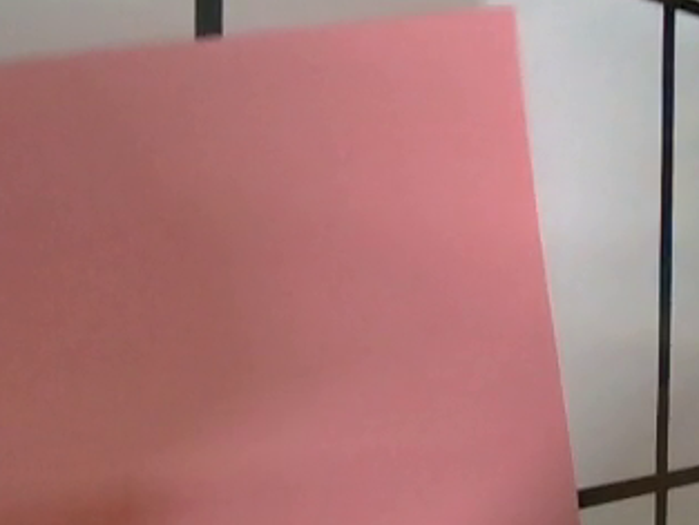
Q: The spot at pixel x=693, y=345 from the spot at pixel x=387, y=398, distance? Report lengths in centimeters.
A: 8.0
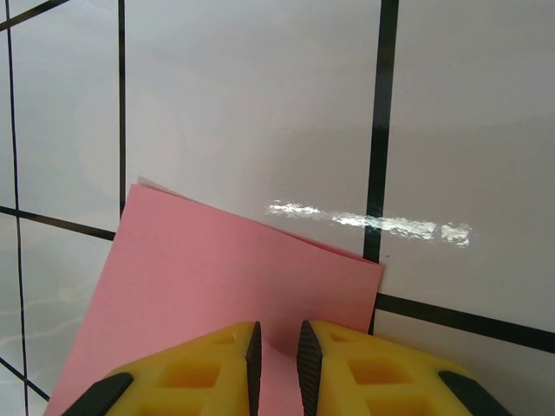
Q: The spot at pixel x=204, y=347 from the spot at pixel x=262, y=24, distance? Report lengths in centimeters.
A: 8.3
